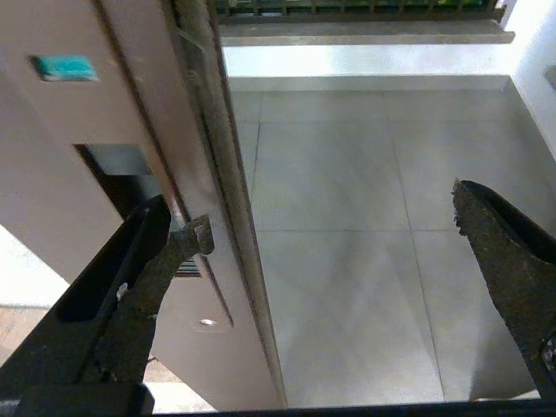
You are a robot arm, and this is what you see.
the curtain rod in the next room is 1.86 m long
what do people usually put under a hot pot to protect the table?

a trivet or heat mat

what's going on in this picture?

a gripper with two dark, worn jaws is held by the edge of a brownish sliding door or frame, with a grey tiled floor and a pale wall beyond it.

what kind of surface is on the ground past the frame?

large grey tiles

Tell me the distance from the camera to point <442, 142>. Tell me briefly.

Depth: 149 centimetres.

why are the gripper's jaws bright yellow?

they aren't yellow, they're black or very dark.

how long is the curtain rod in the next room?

the curtain rod is 1.86 m long.

